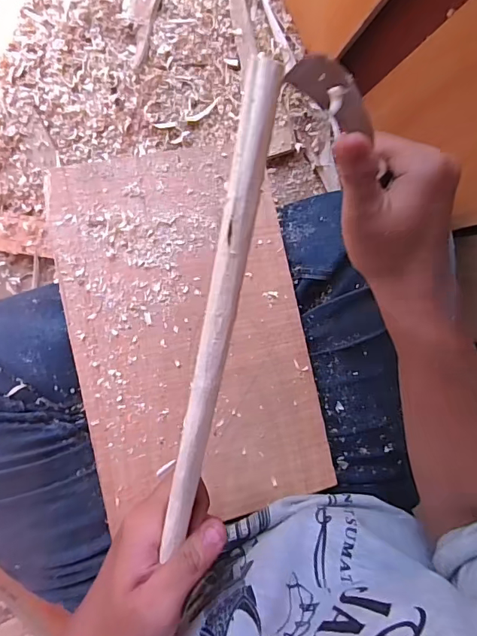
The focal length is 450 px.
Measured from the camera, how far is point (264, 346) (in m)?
0.41

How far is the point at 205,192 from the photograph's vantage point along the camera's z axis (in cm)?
40.1

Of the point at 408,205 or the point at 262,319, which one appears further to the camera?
the point at 262,319

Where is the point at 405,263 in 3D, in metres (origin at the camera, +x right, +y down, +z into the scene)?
(0.100, -0.033, 0.268)

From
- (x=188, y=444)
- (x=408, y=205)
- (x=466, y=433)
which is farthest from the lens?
(x=466, y=433)

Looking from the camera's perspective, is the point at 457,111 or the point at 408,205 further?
the point at 457,111

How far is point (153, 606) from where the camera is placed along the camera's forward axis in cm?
23.9

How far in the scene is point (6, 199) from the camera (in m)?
0.54

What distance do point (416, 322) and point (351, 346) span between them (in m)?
0.13

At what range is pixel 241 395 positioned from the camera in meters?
0.40

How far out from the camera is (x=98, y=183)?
1.254 feet

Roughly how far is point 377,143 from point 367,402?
9.80 inches

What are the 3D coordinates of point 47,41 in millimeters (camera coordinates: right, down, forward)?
(-225, -326, 526)

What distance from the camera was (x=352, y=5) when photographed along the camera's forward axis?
0.44 m

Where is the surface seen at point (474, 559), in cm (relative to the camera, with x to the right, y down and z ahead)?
(15.9, 16.3, 30.0)

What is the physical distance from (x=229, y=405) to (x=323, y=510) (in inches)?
4.57

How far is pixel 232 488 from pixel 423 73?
39.7 cm

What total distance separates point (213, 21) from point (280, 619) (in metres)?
0.61

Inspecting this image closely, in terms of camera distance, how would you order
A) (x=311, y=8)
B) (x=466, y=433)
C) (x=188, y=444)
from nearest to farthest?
(x=188, y=444) < (x=466, y=433) < (x=311, y=8)

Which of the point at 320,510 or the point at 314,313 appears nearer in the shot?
the point at 320,510

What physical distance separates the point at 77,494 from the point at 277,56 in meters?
0.53

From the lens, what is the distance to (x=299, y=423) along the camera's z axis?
0.41m

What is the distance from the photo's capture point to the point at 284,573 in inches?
12.04
